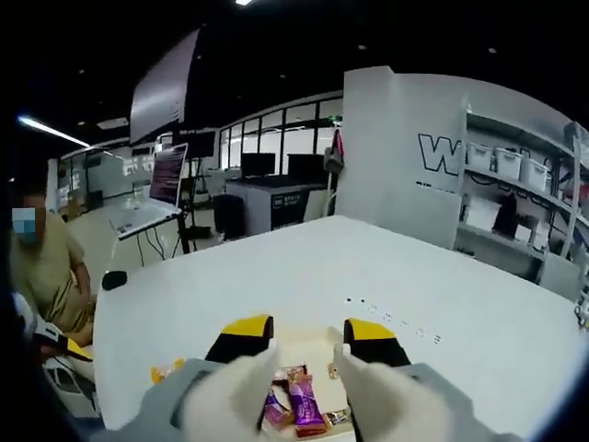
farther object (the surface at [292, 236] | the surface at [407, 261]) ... The surface at [292, 236]
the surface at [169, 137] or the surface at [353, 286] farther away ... The surface at [169, 137]
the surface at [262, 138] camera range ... 14.4 ft
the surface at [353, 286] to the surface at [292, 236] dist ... 1.2 ft
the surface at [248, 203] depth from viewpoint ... 7.9 ft
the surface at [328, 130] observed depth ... 10.6 ft
